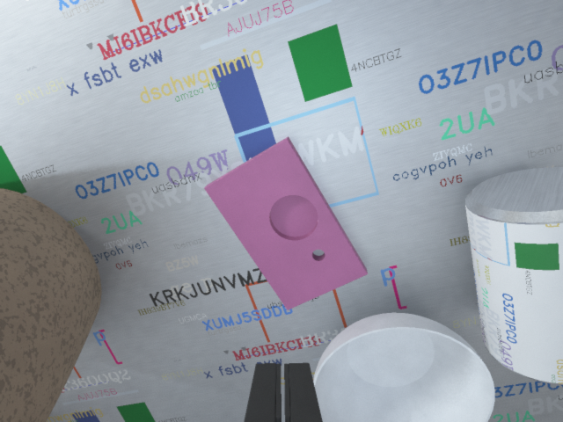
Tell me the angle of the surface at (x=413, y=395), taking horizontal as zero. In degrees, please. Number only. 44
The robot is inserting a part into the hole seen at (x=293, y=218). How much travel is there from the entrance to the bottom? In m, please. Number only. 0.006
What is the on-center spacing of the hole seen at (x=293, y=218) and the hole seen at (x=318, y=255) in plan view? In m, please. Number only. 0.033
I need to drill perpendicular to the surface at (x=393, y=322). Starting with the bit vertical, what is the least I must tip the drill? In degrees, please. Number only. 82
